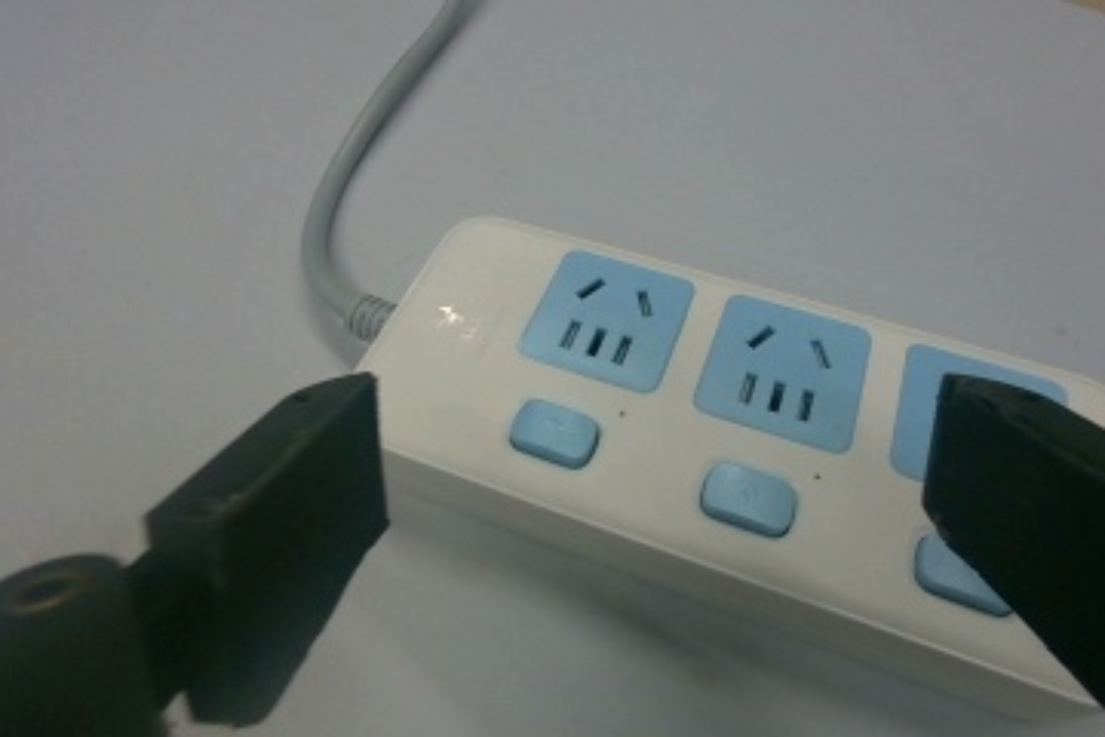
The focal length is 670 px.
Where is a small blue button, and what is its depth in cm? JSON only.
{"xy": [747, 499], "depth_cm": 13.2}
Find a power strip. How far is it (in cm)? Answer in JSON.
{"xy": [655, 413], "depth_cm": 14.5}
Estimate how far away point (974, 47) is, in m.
0.260
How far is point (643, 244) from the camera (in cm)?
20.9
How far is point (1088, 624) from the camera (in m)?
0.070
